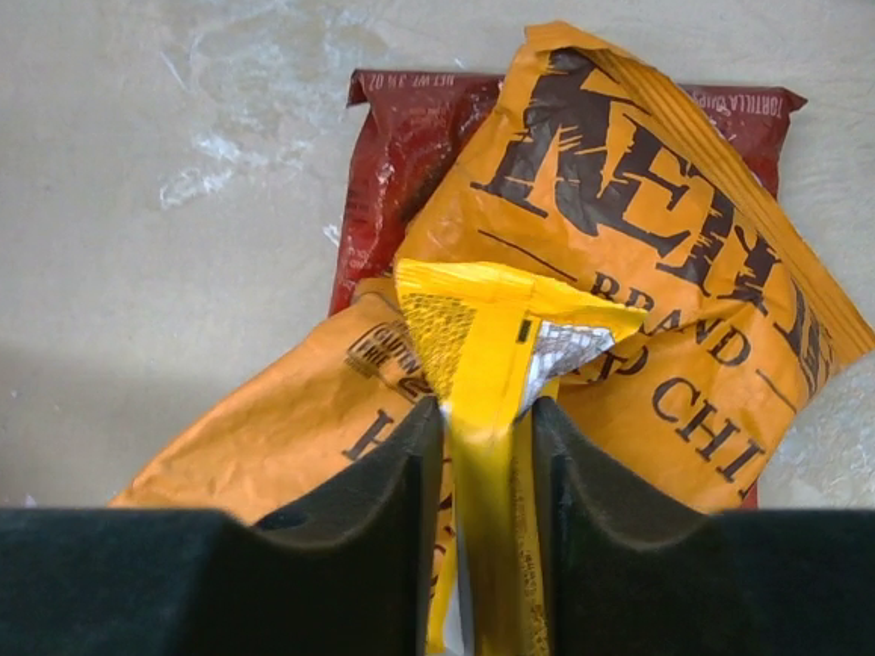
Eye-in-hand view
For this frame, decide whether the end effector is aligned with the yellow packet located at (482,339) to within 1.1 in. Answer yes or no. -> yes
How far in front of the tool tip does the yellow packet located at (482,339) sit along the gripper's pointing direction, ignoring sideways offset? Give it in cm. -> 0.9 cm
